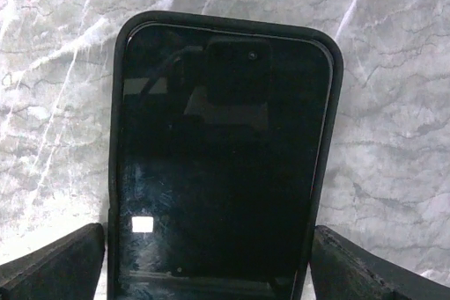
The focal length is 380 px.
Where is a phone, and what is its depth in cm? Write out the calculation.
Location: (228, 84)
Endpoints: (110, 197), (314, 219)
Size in pixels = √((314 - 110)² + (219 - 197)²) = 205 px
True size ≈ 7.8 cm
Depth = focal length · true size / size in pixels = 380 · 7.8 / 205 = 14.5 cm
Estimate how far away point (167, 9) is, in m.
0.13
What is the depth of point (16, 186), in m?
0.15
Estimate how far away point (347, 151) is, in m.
0.14
